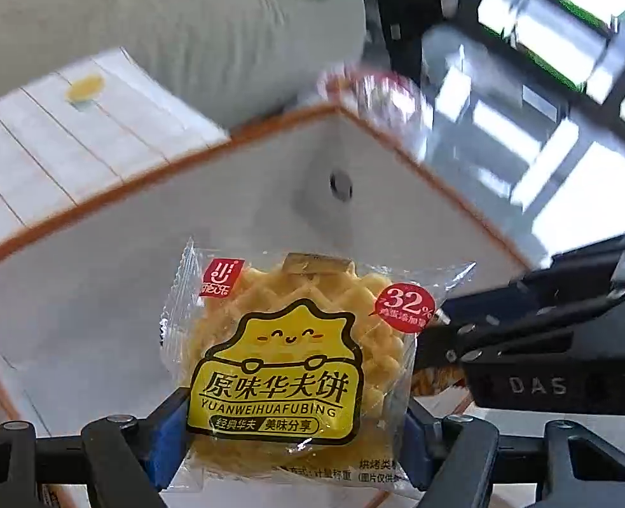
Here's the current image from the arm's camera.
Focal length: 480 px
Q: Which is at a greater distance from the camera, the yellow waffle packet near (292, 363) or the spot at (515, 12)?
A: As for the yellow waffle packet near (292, 363) and the spot at (515, 12), the farther away is the spot at (515, 12).
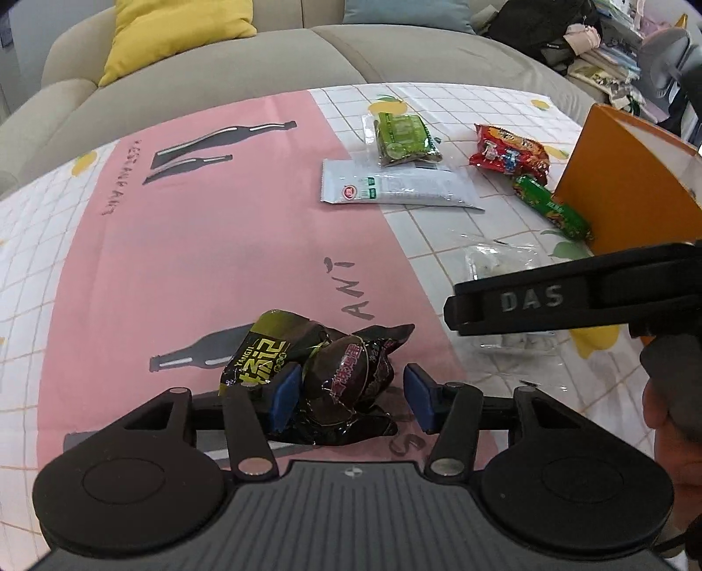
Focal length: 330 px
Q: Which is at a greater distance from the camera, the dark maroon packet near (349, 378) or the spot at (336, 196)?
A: As for the dark maroon packet near (349, 378) and the spot at (336, 196), the farther away is the spot at (336, 196).
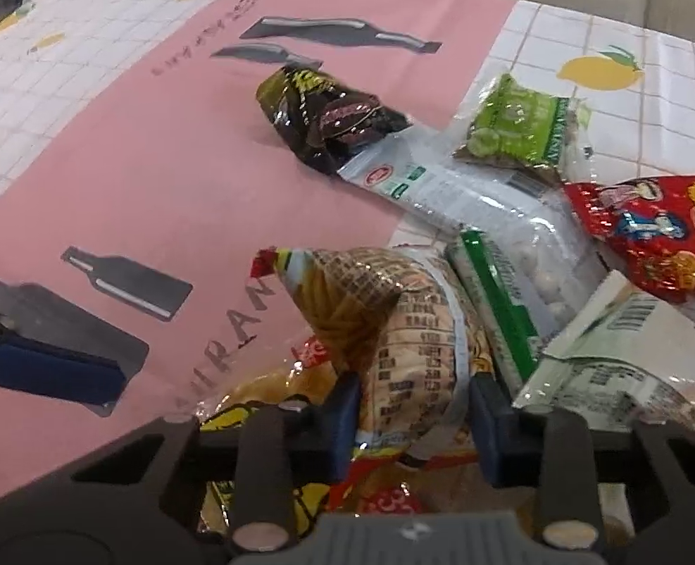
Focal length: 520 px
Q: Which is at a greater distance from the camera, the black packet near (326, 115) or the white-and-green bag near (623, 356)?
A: As for the black packet near (326, 115) and the white-and-green bag near (623, 356), the farther away is the black packet.
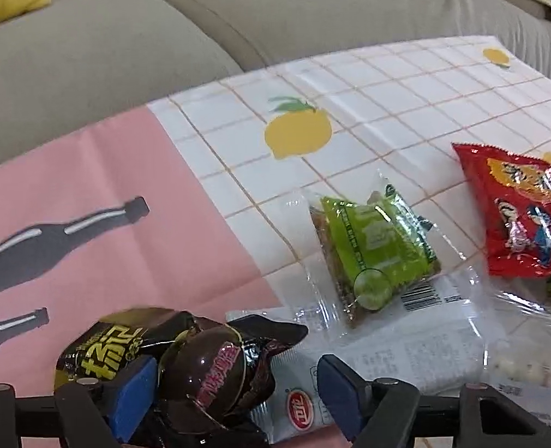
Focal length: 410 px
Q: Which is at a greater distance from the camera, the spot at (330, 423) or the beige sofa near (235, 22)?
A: As for the spot at (330, 423) and the beige sofa near (235, 22), the farther away is the beige sofa near (235, 22).
